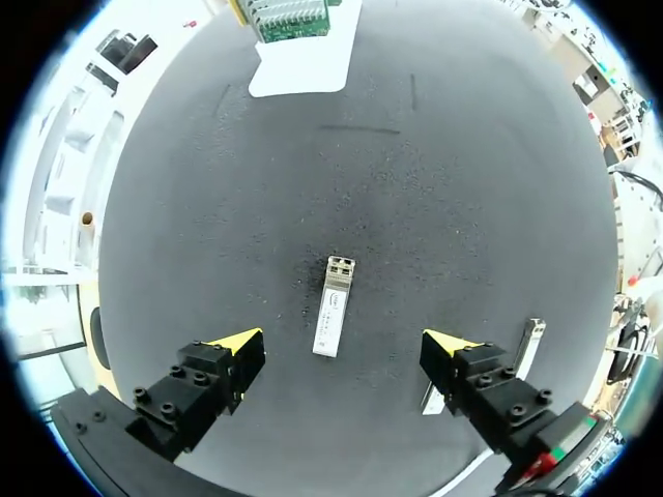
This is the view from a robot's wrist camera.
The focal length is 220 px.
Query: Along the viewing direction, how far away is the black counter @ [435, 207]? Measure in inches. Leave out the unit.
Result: 4.8
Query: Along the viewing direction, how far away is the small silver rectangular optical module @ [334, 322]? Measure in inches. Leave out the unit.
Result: 4.6
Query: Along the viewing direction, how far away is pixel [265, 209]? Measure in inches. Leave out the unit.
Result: 5.1
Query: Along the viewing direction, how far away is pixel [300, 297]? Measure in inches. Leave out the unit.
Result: 4.9
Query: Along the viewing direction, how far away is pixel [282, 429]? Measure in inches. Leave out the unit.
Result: 4.7
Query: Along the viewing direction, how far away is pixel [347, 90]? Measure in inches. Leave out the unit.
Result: 5.2
